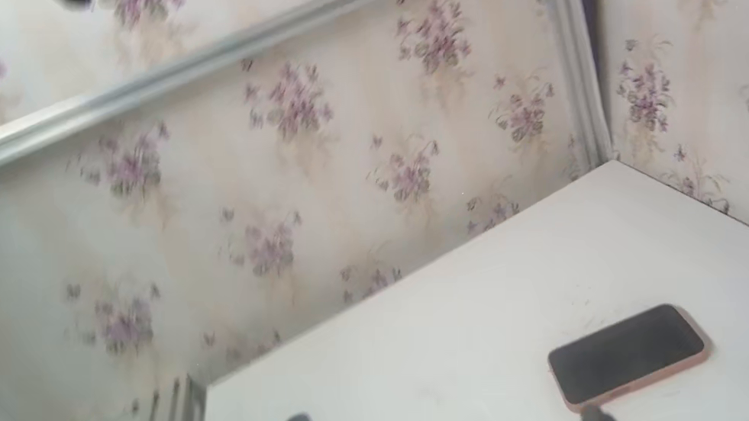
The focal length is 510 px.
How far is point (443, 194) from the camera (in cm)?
85.5
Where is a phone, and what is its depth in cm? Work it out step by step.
Location: (654, 345)
Endpoints: (558, 384), (697, 326)
Span in pixels = √((697 − 558)² + (384 − 326)²) = 151 px
Physical span ≈ 15.2 cm
Distance from the camera = focal length × physical span / span in pixels = 510 × 15.2 / 151 = 51.3 cm
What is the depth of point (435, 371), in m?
0.61
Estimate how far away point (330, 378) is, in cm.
66.1
